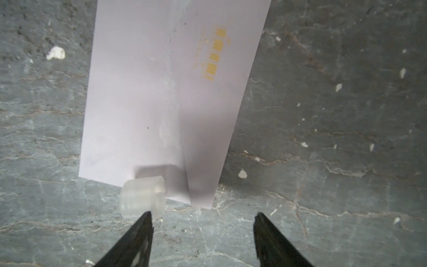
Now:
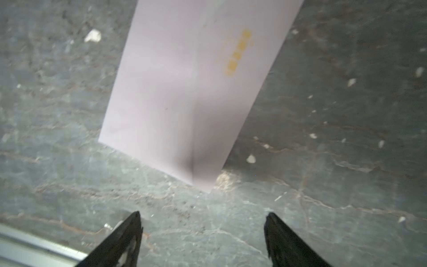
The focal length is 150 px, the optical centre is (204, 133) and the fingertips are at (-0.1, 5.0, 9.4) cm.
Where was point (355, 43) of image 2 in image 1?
[339, 48]
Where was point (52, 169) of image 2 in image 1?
[19, 205]
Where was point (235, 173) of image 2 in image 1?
[227, 190]
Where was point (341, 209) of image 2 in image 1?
[337, 216]
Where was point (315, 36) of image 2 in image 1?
[299, 42]
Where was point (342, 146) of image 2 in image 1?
[334, 153]
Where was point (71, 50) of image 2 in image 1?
[30, 70]
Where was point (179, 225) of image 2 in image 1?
[171, 251]
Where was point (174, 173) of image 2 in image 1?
[163, 195]
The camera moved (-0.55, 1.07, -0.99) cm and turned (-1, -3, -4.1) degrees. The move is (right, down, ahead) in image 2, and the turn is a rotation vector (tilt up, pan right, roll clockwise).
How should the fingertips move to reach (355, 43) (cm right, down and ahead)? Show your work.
Same point in image 1: (339, 48)
Lens distortion: small
Corrected for the turn = (339, 48) rotated by (1, 3, 4.1) degrees = (362, 51)
Disparity in y = 51 - 43 = 8 px, too small to triangulate
Depth ≈ 11.3 cm
Right of the camera ≈ 11.4 cm
Down from the camera ≈ -6.4 cm
Offset = (right, down, depth) - fingertips = (11.4, -6.4, 11.3) - (-0.1, 5.0, 9.4) = (11.5, -11.4, 1.9) cm
Between the fingers? no
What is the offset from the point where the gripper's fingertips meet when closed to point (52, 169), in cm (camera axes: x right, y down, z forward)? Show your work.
Same point in image 1: (19, 205)
Lens distortion: small
Corrected for the turn = (19, 205) rotated by (1, 3, 4.1) degrees = (35, 185)
Disparity in x = 35 - 52 = -17 px
Pixels from centre = 35 - 204 = -169 px
Depth = (focal length · move right - pixels from centre · move ahead) / disparity = (150 · (-0.55) - (-169) · (-0.99)) / (-17) = (-82.5 - 167.31) / (-17) = -249.81 / (-17) = 14.7 cm
Right of the camera ≈ -14.9 cm
Down from the camera ≈ 3.3 cm
Offset = (right, down, depth) - fingertips = (-14.9, 3.3, 14.7) - (-0.1, 5.0, 9.4) = (-14.8, -1.7, 5.3) cm
Between the fingers? no
